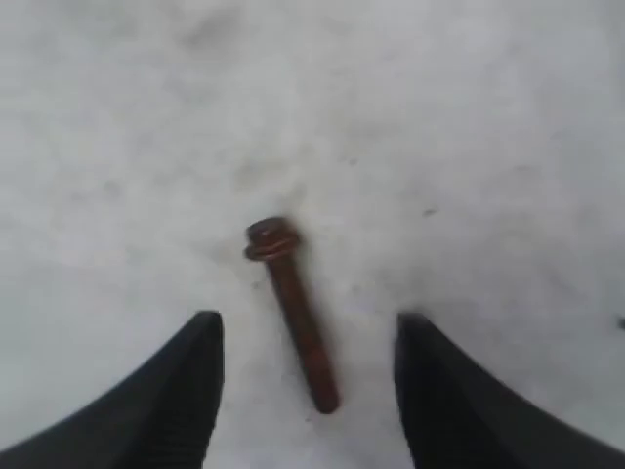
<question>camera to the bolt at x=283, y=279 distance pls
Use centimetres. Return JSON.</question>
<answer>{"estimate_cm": 16.3}</answer>
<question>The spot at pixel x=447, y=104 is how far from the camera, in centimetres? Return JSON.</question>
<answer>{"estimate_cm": 15.6}</answer>
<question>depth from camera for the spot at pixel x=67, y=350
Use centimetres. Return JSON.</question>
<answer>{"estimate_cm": 18.8}</answer>
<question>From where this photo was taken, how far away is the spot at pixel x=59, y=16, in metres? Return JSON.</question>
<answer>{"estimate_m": 0.161}</answer>
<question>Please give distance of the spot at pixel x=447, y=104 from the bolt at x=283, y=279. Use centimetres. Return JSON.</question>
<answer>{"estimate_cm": 8.0}</answer>
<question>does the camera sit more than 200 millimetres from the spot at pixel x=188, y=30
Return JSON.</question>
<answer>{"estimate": false}</answer>
